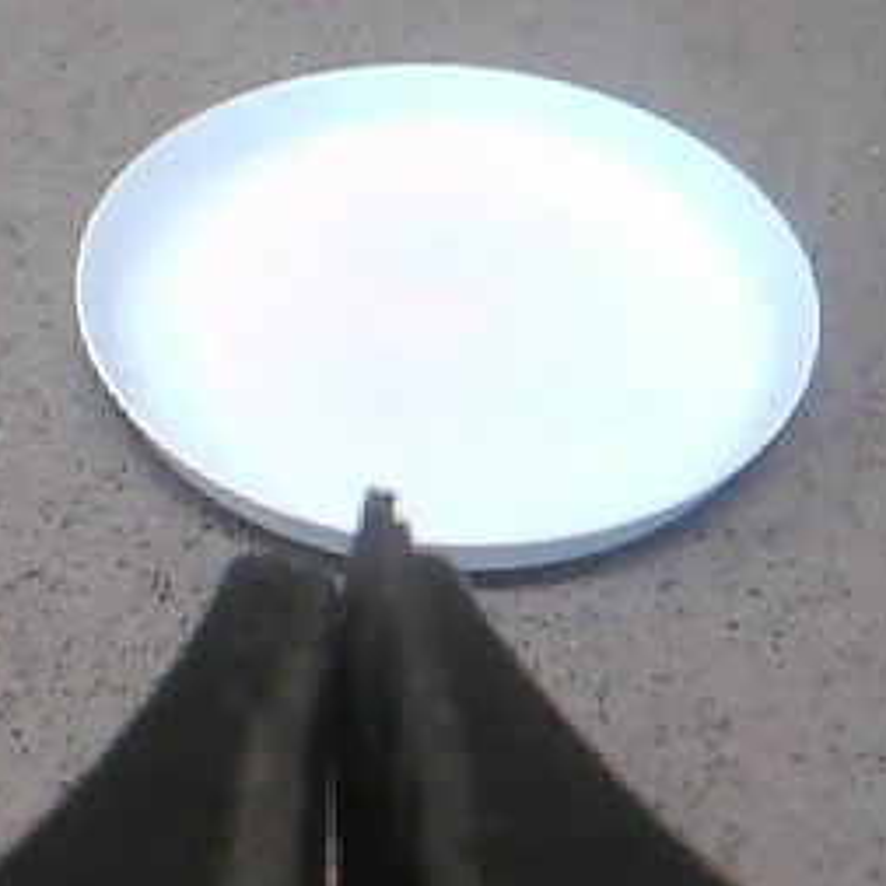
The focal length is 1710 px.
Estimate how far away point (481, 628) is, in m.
0.11
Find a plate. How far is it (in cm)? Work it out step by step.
Pixel: (474, 292)
Edge pixels: (78, 260), (809, 367)
Span in pixels = sqrt((809 - 78)^2 + (367 - 260)^2) = 739 px
Physical span ≈ 18.1 cm
Distance from the camera = focal length * physical span / span in pixels = 1710 * 18.1 / 739 = 41.9 cm
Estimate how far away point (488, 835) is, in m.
0.08
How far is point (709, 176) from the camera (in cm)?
46.6
